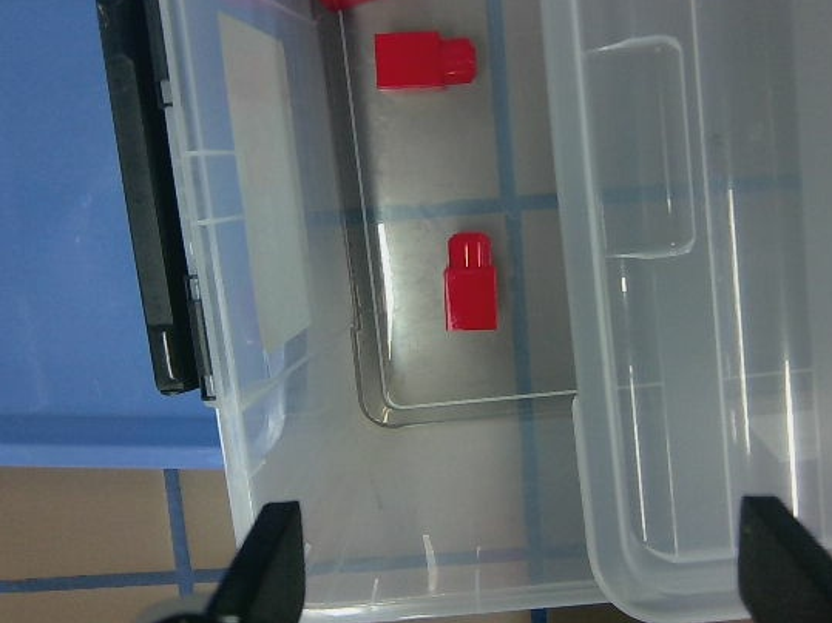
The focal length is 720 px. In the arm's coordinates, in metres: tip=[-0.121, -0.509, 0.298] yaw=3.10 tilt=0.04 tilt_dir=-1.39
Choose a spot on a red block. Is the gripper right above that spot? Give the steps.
Red block: pixel (468, 278)
Going straight down, the gripper lands at: (489, 319)
Gap right in the picture ≈ -0.012 m
Gap up in the picture ≈ 0.025 m
Picture right, in the arm's axes = (cos(yaw), sin(yaw)) = (cos(3.10), sin(3.10)) = (-0.999, 0.042)
Picture up, in the arm's axes = (-sin(yaw), cos(yaw)) = (-0.042, -0.999)
Move = gap right × picture right + gap up × picture up = -0.012 × (-0.999, 0.042) + 0.025 × (-0.042, -0.999) = (0.011, -0.025) m
Goal = tip + move = (-0.121, -0.509) + (0.011, -0.025) = (-0.110, -0.534) m
Distance to move = √(0.011² + (-0.025)²) = 0.027 m
Lined up (within 0.02 m)? 0.027 ≥ 0.02, so no
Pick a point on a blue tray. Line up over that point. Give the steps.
Blue tray: pixel (60, 392)
Going straight down, the gripper lands at: (489, 319)
Gap right in the picture ≈ -0.285 m
Gap up in the picture ≈ -0.050 m
Picture right, in the arm's axes = (cos(yaw), sin(yaw)) = (cos(3.10), sin(3.10)) = (-0.999, 0.042)
Picture up, in the arm's axes = (-sin(yaw), cos(yaw)) = (-0.042, -0.999)
Move = gap right × picture right + gap up × picture up = -0.285 × (-0.999, 0.042) + (-0.050) × (-0.042, -0.999) = (0.287, 0.038) m
Goal = tip + move = (-0.121, -0.509) + (0.287, 0.038) = (0.166, -0.471) m
Distance to move = √(0.287² + 0.038²) = 0.290 m
Lined up before the move (within 0.02 m)? 0.290 ≥ 0.02, so no
